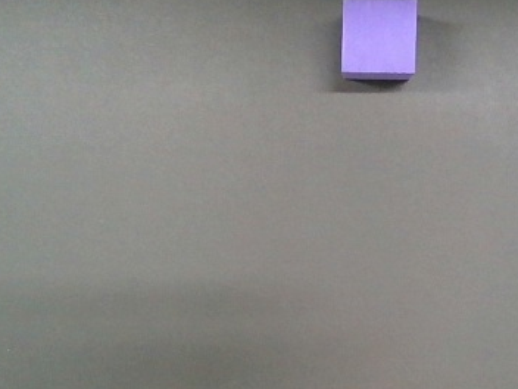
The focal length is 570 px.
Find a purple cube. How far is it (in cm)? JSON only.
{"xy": [377, 49], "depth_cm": 47.6}
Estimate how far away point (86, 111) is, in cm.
55.0
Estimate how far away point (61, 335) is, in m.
0.58
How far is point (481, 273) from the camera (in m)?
0.55
